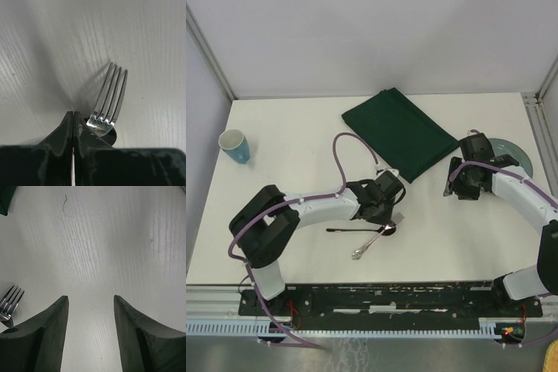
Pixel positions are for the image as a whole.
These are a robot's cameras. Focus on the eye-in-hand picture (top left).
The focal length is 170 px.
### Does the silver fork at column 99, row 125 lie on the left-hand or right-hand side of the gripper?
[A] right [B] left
A

